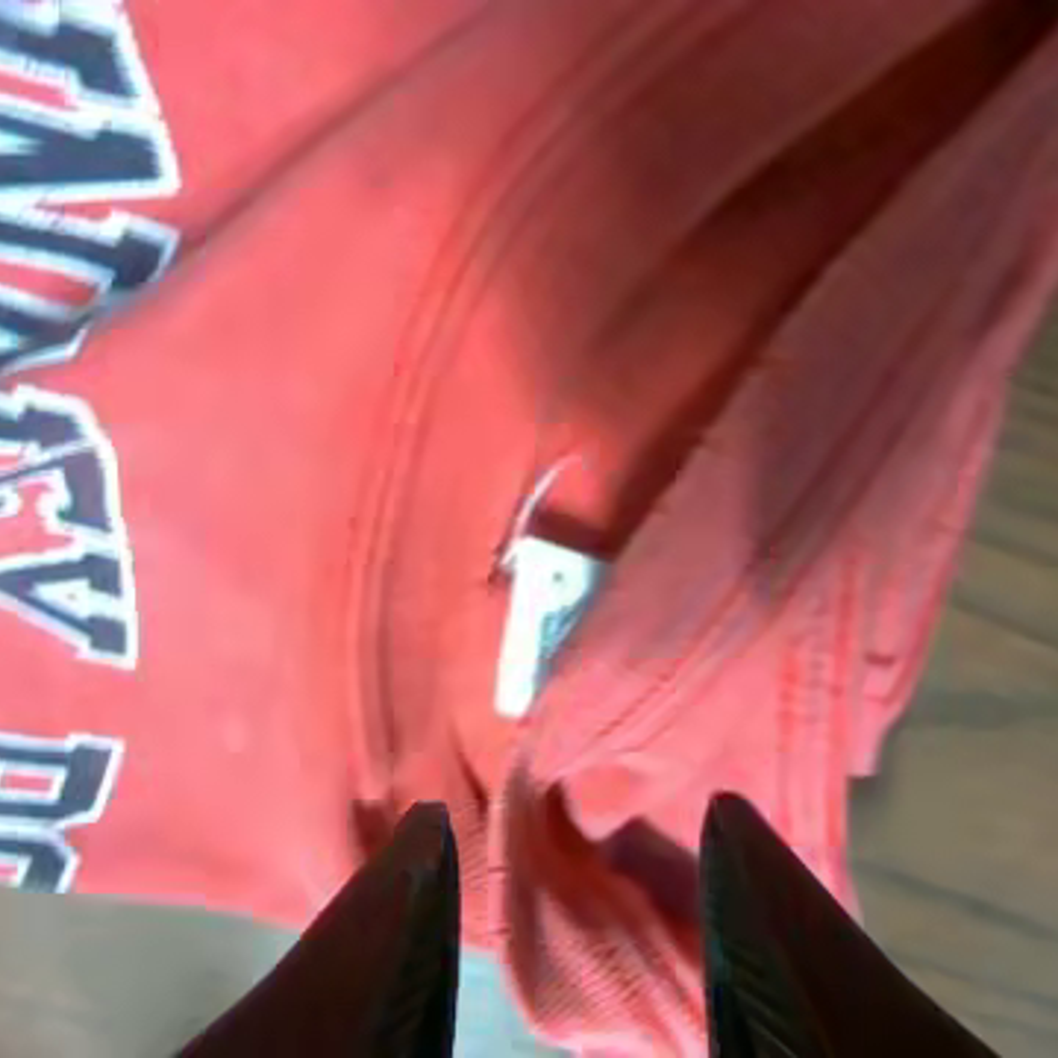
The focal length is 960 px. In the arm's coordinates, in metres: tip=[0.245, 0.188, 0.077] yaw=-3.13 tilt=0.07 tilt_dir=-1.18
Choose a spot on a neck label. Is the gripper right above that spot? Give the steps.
Neck label: pixel (533, 624)
Where the gripper would land: (587, 570)
Error right in the picture ≈ -0.010 m
Error up in the picture ≈ -0.011 m
Picture right, in the arm's axes = (cos(yaw), sin(yaw)) = (cos(-3.13), sin(-3.13)) = (-1.000, -0.012)
Picture up, in the arm's axes = (-sin(yaw), cos(yaw)) = (0.012, -1.000)
Move = error right × picture right + error up × picture up = -0.010 × (-1.000, -0.012) + (-0.011) × (0.012, -1.000) = (0.010, 0.011) m
Target = tip + move = (0.245, 0.188) + (0.010, 0.011) = (0.255, 0.199) m
Length of the move = √(0.010² + 0.011²) = 0.015 m
Lined up (within 0.02 m)? 0.015 < 0.02, so yes
